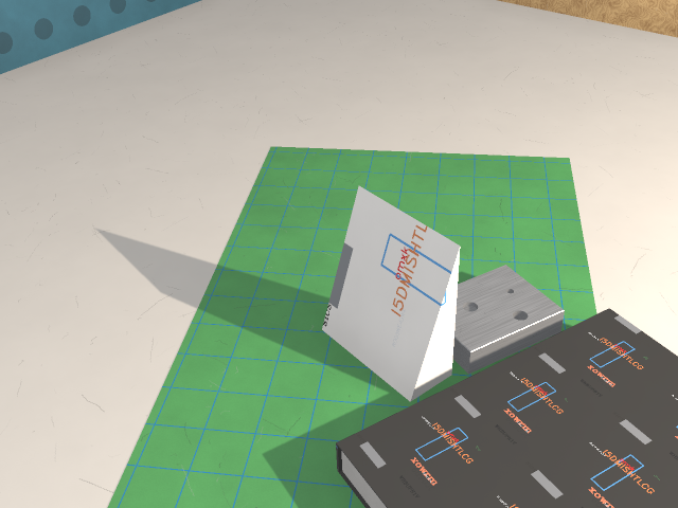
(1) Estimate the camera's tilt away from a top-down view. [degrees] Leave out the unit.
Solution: 54
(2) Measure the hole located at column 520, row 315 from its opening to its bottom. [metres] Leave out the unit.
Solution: 0.007
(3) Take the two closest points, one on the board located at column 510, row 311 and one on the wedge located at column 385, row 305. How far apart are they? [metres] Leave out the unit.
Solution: 0.009
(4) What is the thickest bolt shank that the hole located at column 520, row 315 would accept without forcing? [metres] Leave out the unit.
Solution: 0.010
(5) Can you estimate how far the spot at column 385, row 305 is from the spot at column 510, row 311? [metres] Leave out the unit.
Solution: 0.089
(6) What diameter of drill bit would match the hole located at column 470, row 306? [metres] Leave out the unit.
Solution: 0.010
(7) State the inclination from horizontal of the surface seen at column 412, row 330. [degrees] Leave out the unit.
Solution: 70
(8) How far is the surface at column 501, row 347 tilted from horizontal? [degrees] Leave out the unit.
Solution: 90
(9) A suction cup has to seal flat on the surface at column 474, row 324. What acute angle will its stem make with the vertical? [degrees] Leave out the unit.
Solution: 0
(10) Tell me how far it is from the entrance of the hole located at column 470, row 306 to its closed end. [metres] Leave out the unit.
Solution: 0.003
